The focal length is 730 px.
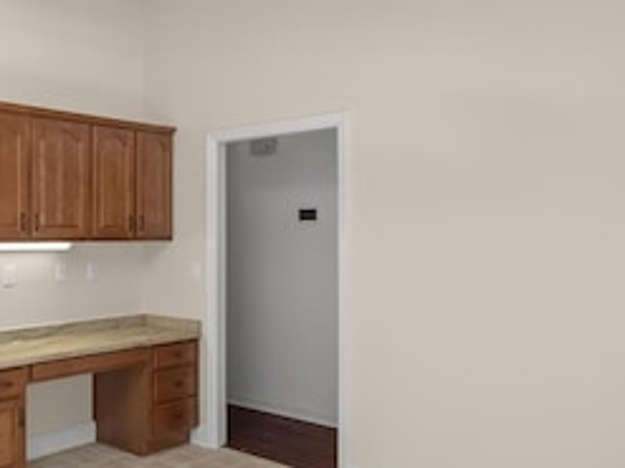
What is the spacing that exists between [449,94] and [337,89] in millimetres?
666

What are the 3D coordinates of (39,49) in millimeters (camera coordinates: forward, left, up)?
(4485, 1786, 1214)

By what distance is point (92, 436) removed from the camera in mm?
4892

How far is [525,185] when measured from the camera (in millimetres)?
3865

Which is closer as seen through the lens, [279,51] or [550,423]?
[550,423]

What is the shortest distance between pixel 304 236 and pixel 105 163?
1.92 meters

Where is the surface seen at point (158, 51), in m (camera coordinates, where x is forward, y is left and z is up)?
(5.22, 1.15, 1.34)

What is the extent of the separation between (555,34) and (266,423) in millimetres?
3455

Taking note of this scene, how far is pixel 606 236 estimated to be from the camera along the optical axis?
3.69 m

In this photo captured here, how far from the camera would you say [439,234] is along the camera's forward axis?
4105 mm

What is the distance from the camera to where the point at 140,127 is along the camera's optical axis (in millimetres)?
4833

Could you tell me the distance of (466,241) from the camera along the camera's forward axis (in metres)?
4.03

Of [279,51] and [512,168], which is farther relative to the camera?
[279,51]

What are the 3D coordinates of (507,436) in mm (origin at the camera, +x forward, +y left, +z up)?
(3943, -902, -998)

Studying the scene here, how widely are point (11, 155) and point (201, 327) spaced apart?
182 centimetres

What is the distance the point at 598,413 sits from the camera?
12.2ft

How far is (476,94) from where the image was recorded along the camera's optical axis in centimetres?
399

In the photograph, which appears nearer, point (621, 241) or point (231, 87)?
point (621, 241)

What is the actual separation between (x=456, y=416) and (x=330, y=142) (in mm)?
2455

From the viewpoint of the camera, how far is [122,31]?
5.10m

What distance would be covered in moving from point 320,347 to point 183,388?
1.34 meters
